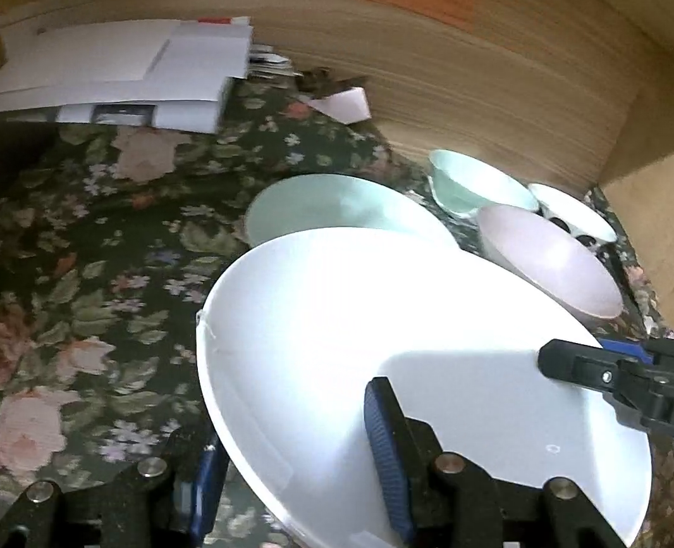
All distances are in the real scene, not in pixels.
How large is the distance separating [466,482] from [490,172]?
47.8cm

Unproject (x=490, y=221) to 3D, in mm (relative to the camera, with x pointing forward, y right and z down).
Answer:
(338, 143, -49)

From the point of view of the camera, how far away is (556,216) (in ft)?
1.341

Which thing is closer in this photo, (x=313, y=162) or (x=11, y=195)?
(x=11, y=195)

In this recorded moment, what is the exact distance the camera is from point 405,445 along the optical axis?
85 mm

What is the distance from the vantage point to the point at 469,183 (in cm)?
47.8

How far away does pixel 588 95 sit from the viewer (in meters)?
0.425

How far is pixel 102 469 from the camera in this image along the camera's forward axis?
13.8 cm

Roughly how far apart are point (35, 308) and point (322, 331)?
0.664 feet

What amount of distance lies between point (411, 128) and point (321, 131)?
0.576ft

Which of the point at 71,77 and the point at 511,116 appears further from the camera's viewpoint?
the point at 511,116

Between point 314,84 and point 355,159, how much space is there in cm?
8.4

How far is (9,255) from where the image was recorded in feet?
0.636

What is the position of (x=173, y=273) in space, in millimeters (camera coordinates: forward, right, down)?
(251, -112, -1)

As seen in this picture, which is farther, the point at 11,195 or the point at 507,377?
the point at 11,195

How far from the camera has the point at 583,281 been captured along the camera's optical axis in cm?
33.0

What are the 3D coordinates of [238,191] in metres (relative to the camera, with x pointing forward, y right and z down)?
(0.341, -0.089, -0.076)

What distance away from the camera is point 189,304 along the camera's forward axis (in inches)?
9.18

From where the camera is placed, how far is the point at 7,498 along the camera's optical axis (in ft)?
0.358

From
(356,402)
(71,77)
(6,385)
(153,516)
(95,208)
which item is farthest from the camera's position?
(95,208)

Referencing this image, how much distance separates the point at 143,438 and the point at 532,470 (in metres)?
0.177

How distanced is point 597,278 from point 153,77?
1.347 feet

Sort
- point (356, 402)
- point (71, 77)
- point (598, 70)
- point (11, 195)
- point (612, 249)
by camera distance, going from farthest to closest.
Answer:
point (612, 249), point (598, 70), point (11, 195), point (71, 77), point (356, 402)
